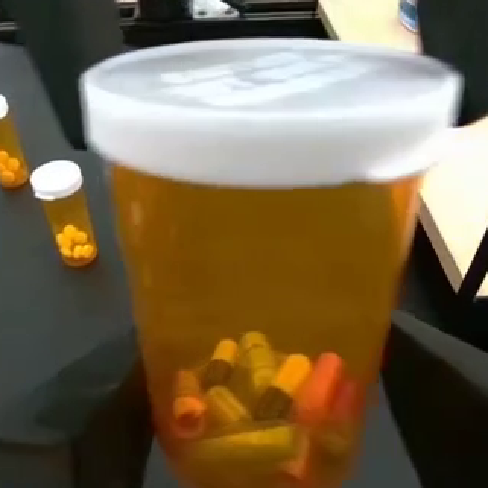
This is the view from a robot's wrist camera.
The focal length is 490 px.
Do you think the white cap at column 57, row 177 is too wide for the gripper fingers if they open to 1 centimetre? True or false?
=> true
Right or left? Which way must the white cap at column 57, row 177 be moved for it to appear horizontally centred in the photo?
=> right
